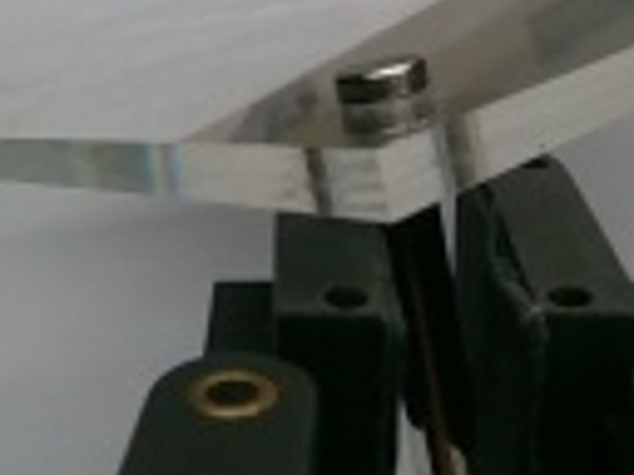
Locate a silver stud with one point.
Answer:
(383, 81)

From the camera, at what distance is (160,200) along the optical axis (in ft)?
0.931

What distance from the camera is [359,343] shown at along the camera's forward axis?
3.14 inches

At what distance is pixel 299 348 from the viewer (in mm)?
80

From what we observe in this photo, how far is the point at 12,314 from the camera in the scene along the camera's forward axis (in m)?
0.249

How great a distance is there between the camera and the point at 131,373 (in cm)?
23.9

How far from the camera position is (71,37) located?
1.110 ft

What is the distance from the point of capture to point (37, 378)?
0.774 ft
